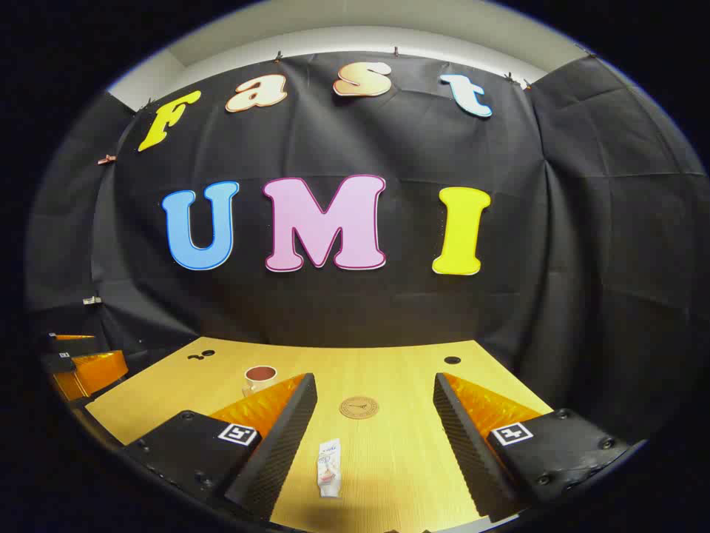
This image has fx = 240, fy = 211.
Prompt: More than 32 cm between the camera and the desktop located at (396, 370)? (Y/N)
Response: Y.

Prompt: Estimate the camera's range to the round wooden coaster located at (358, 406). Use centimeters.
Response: The camera is 44.6 cm from the round wooden coaster located at (358, 406).

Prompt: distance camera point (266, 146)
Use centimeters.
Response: Around 63.5 cm.

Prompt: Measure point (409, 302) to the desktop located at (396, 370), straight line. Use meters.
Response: Looks like 0.253 m.

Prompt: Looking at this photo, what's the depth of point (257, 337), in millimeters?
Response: It's roughly 790 mm from the lens.

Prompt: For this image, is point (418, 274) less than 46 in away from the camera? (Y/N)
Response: Y.

